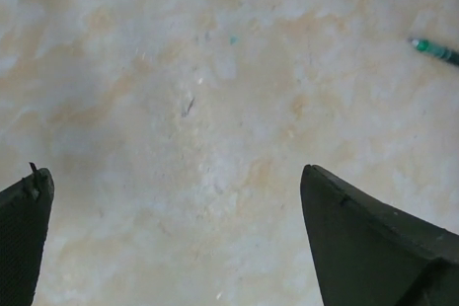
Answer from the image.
Figure out whether the green pen lies left or right of the hand. Right, as far as I can tell.
How far ahead of the fingertips, along the gripper's axis, is the green pen? (Unit: m) Approximately 0.147 metres.
